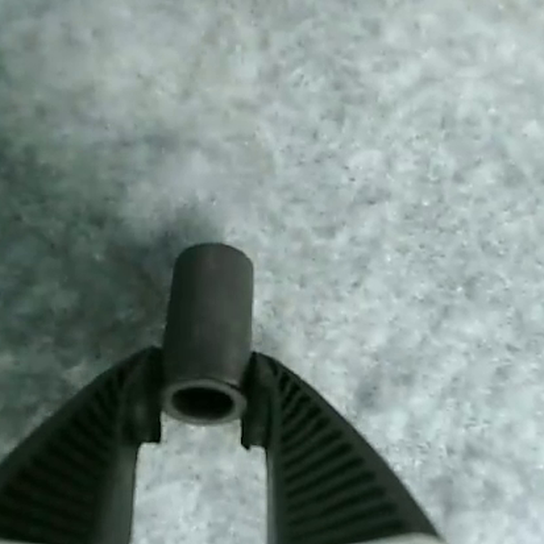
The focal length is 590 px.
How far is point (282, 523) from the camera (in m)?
0.084
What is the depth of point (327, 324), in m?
0.152
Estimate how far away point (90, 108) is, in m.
0.135
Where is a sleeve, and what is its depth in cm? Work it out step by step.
Pixel: (210, 310)
Edges: (203, 424), (211, 243)
Span in pixels = √((211 - 203)² + (424 - 243)²) = 181 px
Real span ≈ 3.8 cm
Distance from the camera = focal length × real span / span in pixels = 590 × 3.8 / 181 = 12.4 cm
